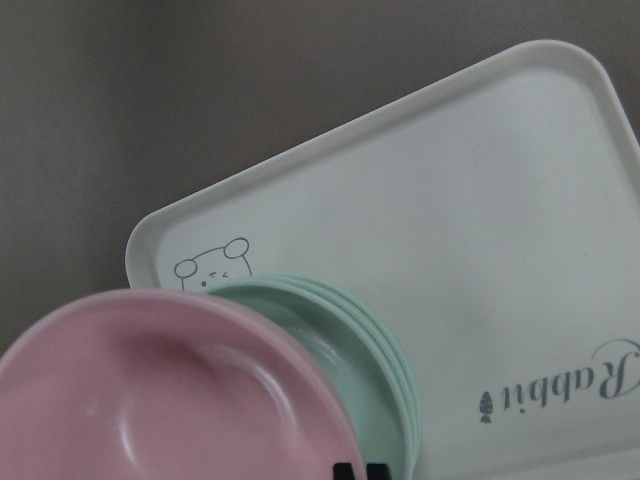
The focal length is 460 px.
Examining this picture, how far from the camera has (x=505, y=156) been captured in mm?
249

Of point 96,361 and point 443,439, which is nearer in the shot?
point 96,361

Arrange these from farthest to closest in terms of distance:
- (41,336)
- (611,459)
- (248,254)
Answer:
(248,254)
(611,459)
(41,336)

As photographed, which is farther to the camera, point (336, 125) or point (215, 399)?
point (336, 125)

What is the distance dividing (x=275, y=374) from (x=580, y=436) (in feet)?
0.530

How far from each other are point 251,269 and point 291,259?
29 millimetres

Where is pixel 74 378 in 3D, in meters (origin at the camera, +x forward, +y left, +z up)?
(0.209, 0.112, -0.063)

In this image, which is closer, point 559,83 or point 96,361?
point 96,361

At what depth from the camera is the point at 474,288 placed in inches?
10.02

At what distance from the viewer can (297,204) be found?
0.946ft

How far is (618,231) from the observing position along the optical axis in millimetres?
232

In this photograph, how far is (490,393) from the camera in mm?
252

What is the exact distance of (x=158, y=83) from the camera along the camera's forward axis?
0.325m

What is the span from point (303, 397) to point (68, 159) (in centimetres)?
26.8

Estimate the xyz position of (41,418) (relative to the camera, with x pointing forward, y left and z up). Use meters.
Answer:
(0.204, 0.124, -0.080)

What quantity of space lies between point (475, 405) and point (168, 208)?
0.226 meters

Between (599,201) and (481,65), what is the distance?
0.093 meters

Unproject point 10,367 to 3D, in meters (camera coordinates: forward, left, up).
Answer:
(0.200, 0.135, -0.056)

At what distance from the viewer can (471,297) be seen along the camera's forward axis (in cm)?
25.5

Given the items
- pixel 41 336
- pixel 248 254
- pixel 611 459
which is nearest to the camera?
pixel 41 336

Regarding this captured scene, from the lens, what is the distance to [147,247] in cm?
32.1

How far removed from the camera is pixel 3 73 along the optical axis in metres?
0.374

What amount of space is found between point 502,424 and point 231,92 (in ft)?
0.848
